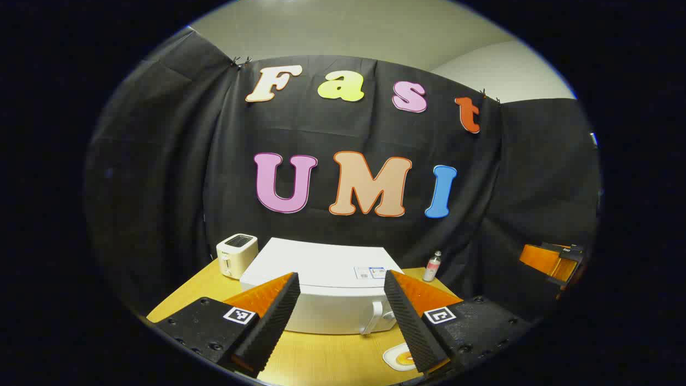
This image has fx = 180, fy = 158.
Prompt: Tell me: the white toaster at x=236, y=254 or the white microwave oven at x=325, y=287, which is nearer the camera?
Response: the white microwave oven

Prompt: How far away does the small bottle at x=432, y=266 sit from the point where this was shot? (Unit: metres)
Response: 0.642 m

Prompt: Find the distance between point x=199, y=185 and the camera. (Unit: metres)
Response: 0.702 m

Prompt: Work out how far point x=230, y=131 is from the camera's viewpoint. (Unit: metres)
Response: 0.763 m

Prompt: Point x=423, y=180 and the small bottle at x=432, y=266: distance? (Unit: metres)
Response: 0.450 m

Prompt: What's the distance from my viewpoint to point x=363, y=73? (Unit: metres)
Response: 0.762 m

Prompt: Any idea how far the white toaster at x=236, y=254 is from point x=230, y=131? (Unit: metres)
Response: 0.715 m

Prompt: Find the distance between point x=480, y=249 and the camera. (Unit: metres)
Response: 0.736 m

